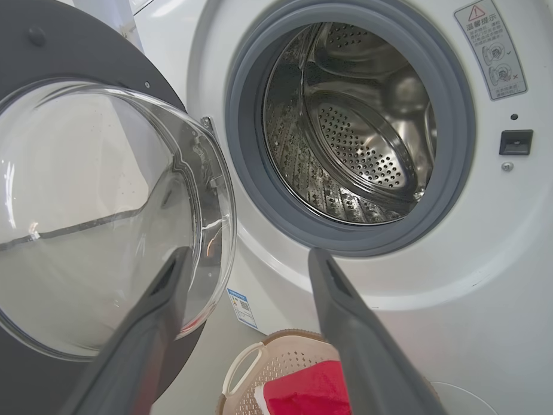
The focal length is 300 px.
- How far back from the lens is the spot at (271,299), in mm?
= 560
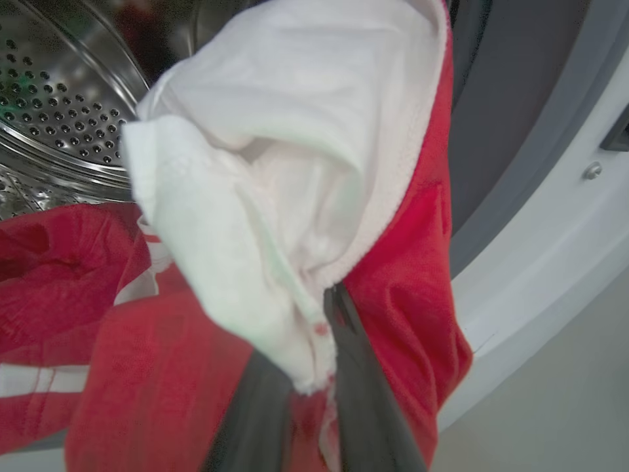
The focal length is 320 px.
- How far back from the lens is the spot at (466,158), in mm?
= 123
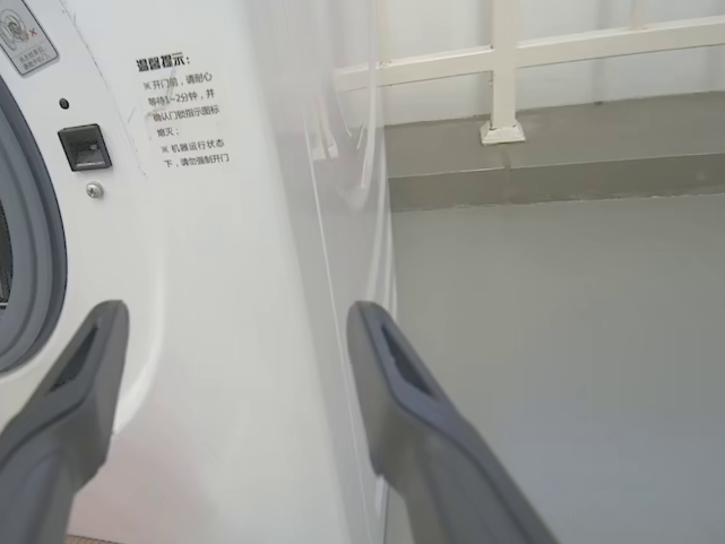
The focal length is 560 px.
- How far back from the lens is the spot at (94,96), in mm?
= 210
